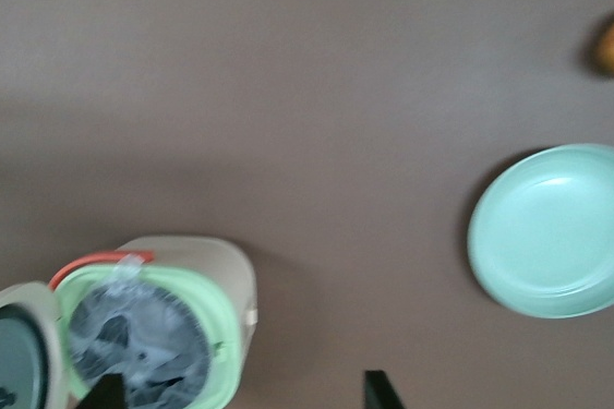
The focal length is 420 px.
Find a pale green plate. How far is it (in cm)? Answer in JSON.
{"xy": [545, 220], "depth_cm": 47.9}
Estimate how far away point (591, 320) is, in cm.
50.5
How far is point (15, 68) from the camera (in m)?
0.524
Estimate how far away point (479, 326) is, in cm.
52.4
